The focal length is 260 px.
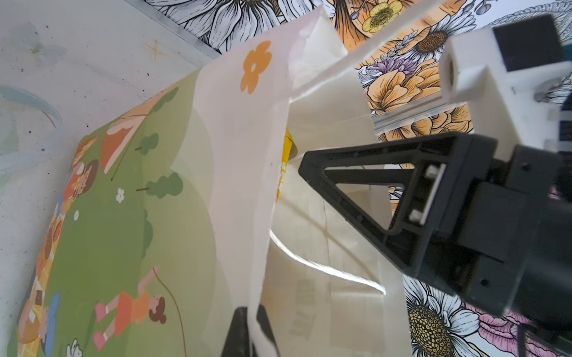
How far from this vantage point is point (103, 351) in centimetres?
11.8

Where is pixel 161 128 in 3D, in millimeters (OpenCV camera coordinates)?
(-73, -28, 143)

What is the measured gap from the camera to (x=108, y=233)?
0.141 m

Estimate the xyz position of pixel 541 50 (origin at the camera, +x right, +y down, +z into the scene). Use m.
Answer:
(0.129, -0.061, 0.152)

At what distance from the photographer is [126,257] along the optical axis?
127 millimetres

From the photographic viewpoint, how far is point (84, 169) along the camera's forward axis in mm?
177

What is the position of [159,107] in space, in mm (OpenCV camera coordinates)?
(-79, -42, 152)

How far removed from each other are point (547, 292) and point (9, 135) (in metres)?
0.389

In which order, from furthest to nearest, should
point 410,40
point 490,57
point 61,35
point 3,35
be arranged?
point 410,40 > point 61,35 > point 3,35 > point 490,57

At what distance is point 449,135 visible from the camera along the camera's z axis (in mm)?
130

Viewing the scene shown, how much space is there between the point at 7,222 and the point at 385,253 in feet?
0.986

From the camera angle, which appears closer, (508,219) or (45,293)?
(508,219)

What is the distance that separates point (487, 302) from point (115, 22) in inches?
17.62

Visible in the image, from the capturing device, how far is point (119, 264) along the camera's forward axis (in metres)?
0.128

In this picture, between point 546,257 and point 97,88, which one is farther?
point 97,88

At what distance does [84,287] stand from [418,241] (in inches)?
7.12

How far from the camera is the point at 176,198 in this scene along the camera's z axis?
121 mm

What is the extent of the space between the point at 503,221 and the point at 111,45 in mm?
411

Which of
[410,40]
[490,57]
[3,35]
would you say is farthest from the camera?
[410,40]

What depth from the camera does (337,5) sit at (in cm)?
45.4

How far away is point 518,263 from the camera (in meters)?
0.114

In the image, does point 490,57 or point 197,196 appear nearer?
point 197,196

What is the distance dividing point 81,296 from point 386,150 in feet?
0.621
